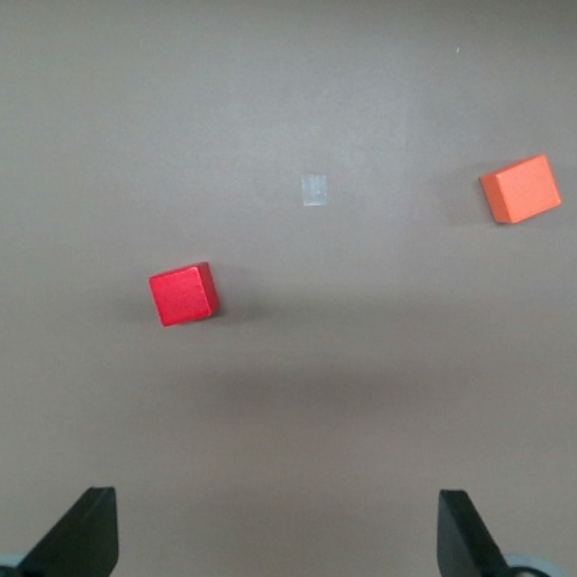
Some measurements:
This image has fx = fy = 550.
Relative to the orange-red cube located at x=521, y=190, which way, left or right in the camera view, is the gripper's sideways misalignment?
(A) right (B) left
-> B
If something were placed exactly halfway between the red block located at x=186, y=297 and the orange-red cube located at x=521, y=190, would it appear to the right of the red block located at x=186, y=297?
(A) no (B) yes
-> B
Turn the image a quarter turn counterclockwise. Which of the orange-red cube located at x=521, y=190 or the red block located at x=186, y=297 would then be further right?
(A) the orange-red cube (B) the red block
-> B
